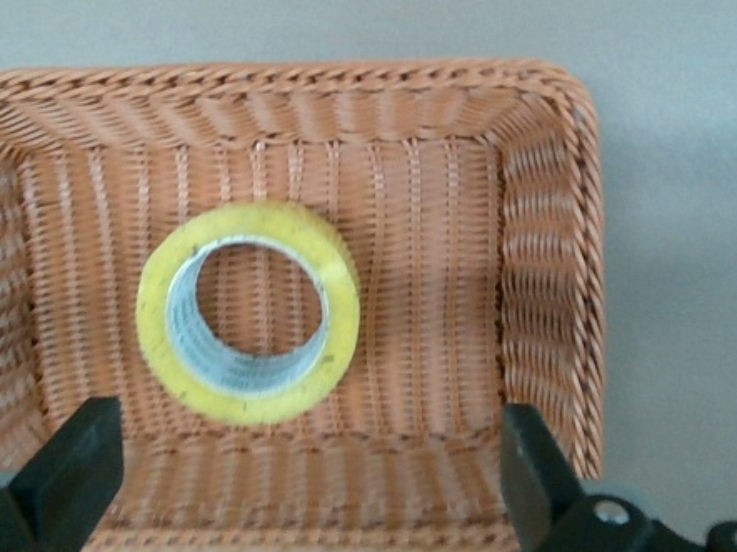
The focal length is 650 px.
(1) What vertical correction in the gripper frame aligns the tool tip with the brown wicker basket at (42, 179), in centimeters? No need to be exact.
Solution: Move 5 cm up.
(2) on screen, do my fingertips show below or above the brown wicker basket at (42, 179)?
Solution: The fingertips appear below the brown wicker basket at (42, 179) in the shot.
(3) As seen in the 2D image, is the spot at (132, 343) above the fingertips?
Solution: Yes.
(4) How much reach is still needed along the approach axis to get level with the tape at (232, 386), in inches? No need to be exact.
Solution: 6 in forward.
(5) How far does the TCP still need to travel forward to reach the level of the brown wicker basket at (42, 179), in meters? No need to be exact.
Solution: The brown wicker basket at (42, 179): 0.21 m.
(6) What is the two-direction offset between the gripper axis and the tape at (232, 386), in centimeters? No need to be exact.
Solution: You'd move 5 cm left and 5 cm down.
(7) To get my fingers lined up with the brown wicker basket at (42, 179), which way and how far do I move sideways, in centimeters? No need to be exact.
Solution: Just about 17 cm left.
